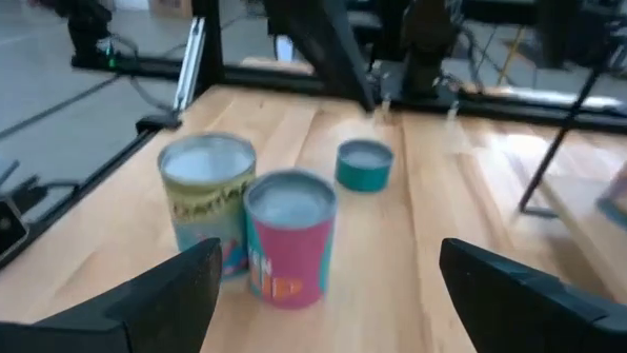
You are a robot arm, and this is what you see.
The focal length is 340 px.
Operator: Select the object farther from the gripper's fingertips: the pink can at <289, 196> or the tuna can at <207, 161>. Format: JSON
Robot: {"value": "tuna can"}
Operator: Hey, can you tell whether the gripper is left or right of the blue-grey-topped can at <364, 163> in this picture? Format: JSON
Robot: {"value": "left"}
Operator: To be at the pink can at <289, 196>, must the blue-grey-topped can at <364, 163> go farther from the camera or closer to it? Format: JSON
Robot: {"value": "closer"}
